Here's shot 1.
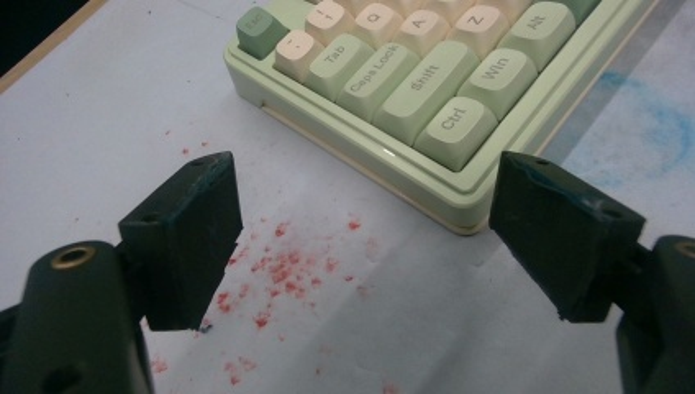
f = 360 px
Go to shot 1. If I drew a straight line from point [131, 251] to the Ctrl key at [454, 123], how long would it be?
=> Approx. 0.09 m.
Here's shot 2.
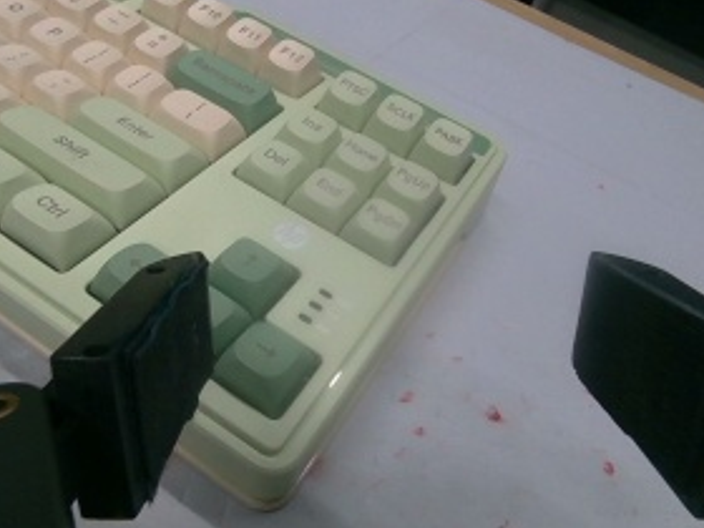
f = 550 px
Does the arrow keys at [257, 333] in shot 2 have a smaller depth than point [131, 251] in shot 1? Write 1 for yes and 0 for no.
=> 0
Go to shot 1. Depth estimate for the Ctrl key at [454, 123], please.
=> Approx. 0.11 m.
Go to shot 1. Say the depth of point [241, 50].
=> Approx. 0.17 m.
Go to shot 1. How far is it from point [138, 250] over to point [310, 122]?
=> Approx. 0.09 m.
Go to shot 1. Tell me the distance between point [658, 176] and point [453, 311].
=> Approx. 0.08 m.
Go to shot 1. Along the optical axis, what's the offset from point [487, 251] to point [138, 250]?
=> Approx. -0.05 m.
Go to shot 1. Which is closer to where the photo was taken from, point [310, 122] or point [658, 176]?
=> Point [658, 176].
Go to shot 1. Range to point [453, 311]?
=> Approx. 0.11 m.
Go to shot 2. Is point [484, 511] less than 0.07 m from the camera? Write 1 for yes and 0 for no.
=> 0
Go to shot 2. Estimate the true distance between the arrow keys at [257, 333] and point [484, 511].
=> Approx. 0.08 m.
